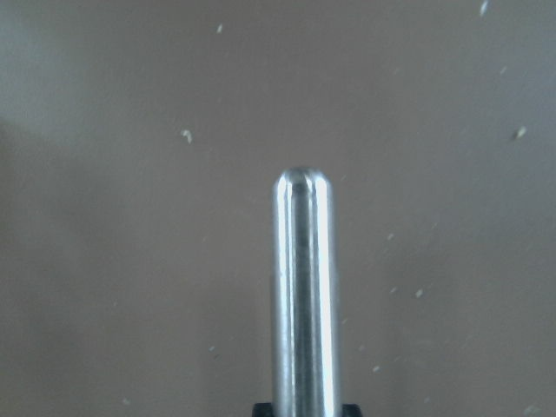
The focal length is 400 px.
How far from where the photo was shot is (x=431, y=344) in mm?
199

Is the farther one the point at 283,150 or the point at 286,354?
the point at 283,150

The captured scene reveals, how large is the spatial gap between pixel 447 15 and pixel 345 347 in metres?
0.19

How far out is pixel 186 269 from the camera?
0.696ft

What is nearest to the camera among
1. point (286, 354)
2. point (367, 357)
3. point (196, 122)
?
point (286, 354)

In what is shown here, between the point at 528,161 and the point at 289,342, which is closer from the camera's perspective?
the point at 289,342

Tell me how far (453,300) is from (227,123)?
15.0 centimetres

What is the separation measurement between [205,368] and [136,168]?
112 millimetres

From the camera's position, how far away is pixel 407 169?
0.21 metres

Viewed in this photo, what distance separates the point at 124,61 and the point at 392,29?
0.502 feet

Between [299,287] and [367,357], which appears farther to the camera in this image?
[367,357]

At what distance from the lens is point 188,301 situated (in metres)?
0.21

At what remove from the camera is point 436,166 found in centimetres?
21.1

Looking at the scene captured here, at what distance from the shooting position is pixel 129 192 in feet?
0.73

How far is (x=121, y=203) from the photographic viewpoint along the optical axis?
8.68 inches

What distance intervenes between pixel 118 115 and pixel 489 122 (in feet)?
0.66

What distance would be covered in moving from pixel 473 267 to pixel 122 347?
0.601 feet

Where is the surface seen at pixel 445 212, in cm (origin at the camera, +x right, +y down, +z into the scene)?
(8.6, 0.1, 20.8)

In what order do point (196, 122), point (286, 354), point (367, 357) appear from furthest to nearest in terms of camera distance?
point (196, 122), point (367, 357), point (286, 354)

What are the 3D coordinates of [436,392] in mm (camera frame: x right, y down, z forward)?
(76, 88, 195)

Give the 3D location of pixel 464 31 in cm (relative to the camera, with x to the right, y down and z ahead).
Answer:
(10.2, -9.8, 22.1)

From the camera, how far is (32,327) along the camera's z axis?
21.4cm

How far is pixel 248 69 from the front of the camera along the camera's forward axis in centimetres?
22.7
